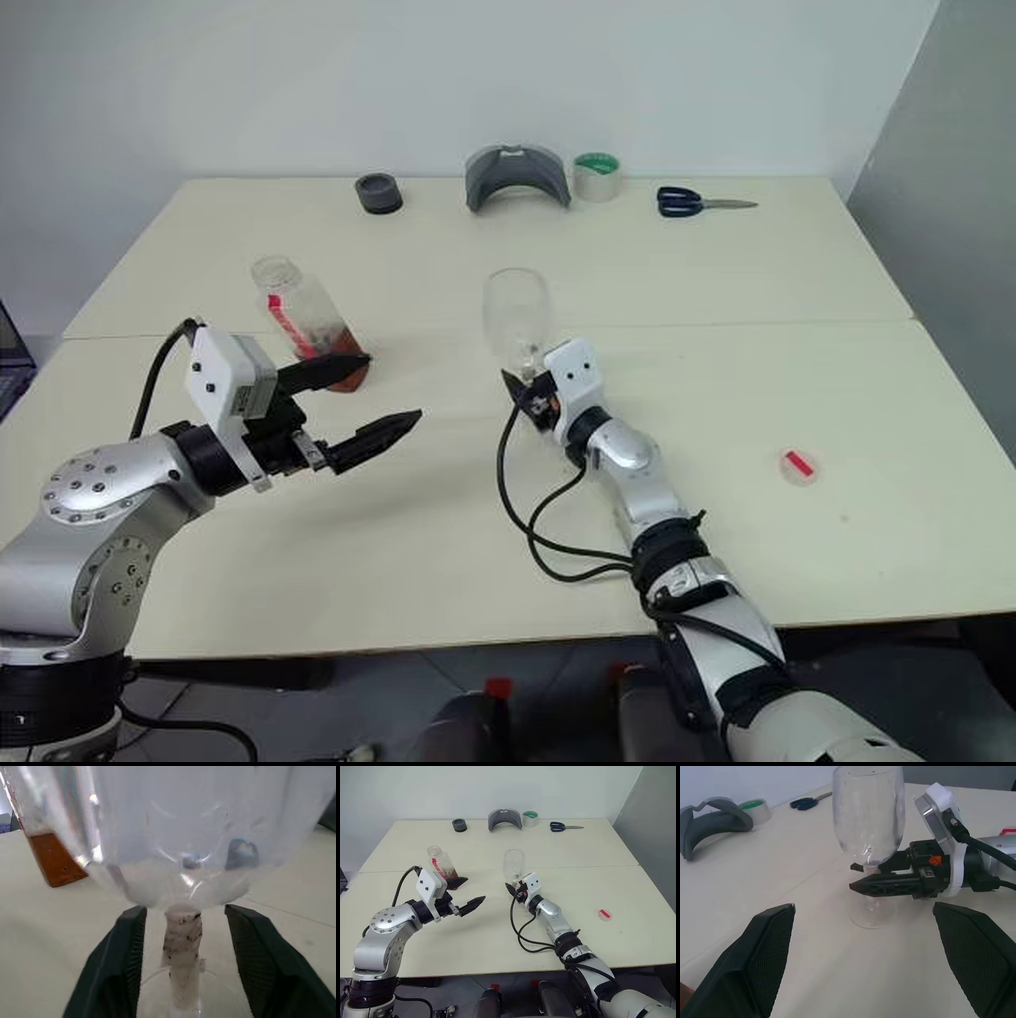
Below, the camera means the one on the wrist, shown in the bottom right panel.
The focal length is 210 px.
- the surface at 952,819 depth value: 6.6 inches
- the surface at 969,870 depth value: 8.1 inches
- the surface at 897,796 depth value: 6.8 inches
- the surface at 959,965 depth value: 3.1 inches
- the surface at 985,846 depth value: 6.5 inches
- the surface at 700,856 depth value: 19.4 inches
